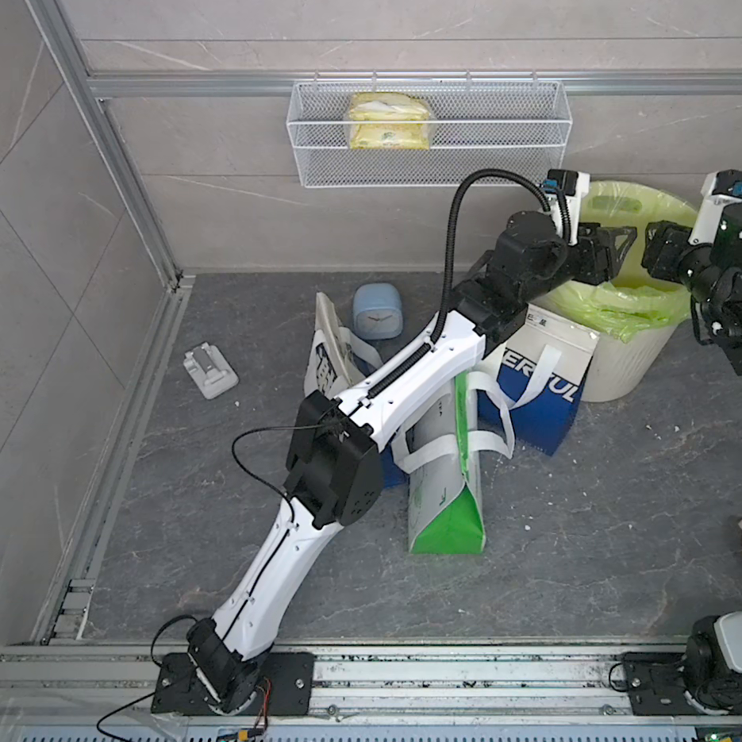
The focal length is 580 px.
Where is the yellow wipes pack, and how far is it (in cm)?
(379, 122), 88.6 cm
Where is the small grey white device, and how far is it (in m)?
(206, 366), 1.058 m
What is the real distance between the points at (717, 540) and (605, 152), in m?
0.672
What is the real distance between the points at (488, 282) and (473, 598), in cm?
45.9
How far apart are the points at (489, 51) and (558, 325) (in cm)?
45.1
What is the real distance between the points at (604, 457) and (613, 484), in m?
0.047
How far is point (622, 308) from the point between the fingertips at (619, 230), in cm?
10.7
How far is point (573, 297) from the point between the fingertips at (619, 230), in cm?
11.1
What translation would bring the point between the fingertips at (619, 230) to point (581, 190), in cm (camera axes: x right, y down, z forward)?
-7.5, -3.7, -7.8
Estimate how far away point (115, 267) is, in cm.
106.6
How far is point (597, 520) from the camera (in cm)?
89.4
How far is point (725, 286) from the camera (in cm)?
61.8
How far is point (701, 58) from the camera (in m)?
0.923
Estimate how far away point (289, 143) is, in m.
0.890
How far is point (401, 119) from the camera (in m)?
0.893
